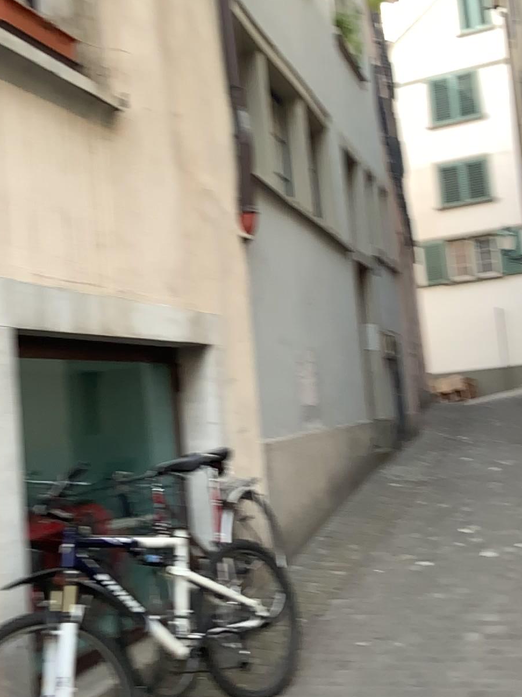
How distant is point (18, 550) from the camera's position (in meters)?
3.94

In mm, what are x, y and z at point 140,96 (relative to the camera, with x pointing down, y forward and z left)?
(-1256, 4561, 602)

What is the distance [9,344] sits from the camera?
3567 millimetres

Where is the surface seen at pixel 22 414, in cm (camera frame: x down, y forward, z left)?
(34, 467, 121)

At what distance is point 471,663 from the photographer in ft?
13.0

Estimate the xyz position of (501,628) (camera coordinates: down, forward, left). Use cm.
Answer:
(130, 436, -112)

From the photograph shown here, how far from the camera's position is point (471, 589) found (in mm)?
5032

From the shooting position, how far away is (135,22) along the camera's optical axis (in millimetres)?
4634

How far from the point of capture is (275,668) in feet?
12.9

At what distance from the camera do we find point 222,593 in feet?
12.2

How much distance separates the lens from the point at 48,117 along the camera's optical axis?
3817 millimetres

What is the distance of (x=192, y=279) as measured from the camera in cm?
491
